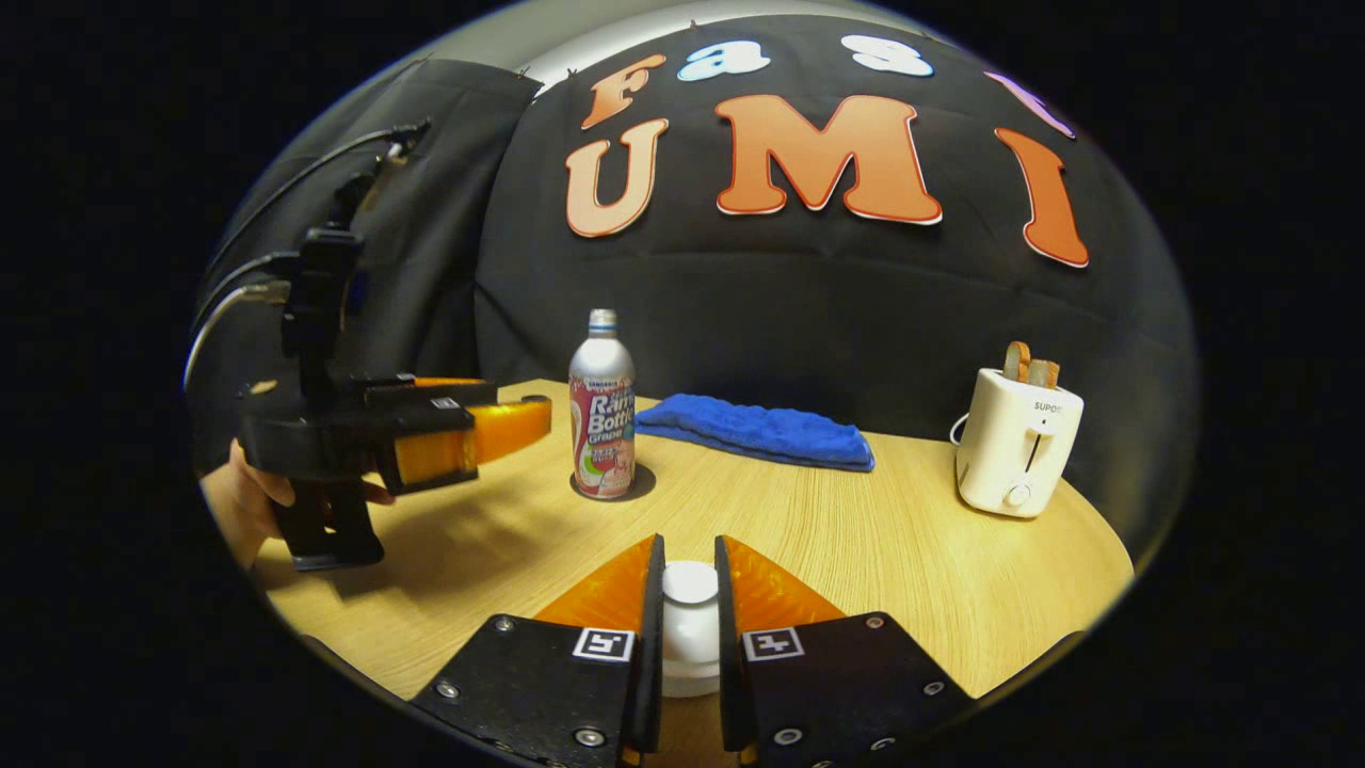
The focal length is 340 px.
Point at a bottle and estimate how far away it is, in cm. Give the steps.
Location: (599, 366)
Endpoints: (570, 404), (634, 403)
Apparent span = √((634 - 570)² + (404 - 403)²) = 64 px
True span ≈ 6.0 cm
Distance from the camera = focal length × true span / apparent span = 340 × 6.0 / 64 = 31.9 cm
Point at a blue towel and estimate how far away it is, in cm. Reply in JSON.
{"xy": [784, 435], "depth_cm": 44.6}
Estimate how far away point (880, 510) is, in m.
0.293
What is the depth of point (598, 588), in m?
0.100
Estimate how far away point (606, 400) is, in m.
0.298
